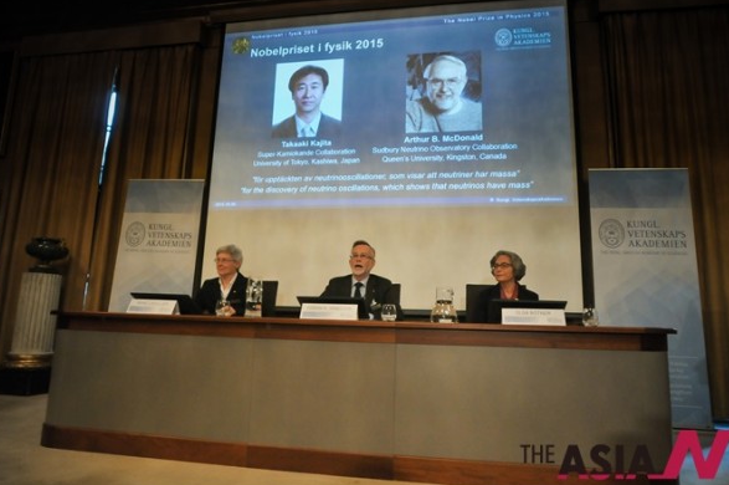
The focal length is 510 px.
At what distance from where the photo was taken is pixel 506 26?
4572mm

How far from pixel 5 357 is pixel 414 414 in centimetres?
475

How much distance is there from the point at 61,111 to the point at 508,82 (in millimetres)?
4915

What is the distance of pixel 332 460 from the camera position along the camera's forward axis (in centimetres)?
237

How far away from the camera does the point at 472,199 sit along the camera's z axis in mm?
4379

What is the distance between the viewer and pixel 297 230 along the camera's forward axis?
4664mm

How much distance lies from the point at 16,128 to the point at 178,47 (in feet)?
7.18

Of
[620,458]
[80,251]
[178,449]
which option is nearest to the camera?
[620,458]

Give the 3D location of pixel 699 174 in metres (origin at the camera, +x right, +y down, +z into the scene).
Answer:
(2.86, -0.58, 4.32)

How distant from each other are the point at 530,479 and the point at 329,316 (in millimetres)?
1177

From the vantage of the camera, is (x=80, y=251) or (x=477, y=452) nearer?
(x=477, y=452)

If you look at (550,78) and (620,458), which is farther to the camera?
(550,78)

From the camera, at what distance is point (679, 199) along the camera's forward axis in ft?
13.4

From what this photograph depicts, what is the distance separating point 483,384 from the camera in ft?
7.59

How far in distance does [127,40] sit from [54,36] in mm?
955

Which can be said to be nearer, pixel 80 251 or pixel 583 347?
pixel 583 347

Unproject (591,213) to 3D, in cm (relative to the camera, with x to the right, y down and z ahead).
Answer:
(189, -24, 421)

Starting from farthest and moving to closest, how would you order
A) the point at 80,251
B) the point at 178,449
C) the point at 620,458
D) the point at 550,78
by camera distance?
1. the point at 80,251
2. the point at 550,78
3. the point at 178,449
4. the point at 620,458

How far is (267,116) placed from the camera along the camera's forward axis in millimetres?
4887

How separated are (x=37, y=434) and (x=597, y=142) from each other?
4.81m

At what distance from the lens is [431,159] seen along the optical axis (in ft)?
14.6

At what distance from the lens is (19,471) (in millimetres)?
2292

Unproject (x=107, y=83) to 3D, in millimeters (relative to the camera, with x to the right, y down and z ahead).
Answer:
(-2890, -1781, 5720)
